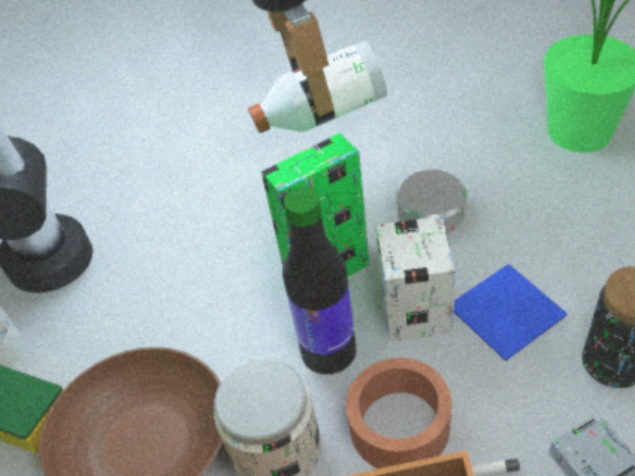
- How much distance separates the camera from the bottle at (317, 288)? A rough figure will do.
- 69 cm
- How big is the depth gap between the spot at (69, 163) and the spot at (138, 403)? A rough figure will do.
- 27 cm
- Report the point-to-point distance between the spot at (398, 291) and the tile at (507, 311). A rough figure will do.
- 15 cm
- Quick check: how far is the spot at (69, 163) from the bottle at (317, 288)? A rough figure will do.
- 52 cm
- At what distance from the camera does the tile at (507, 311) appear? A rough figure will do.
- 82 cm
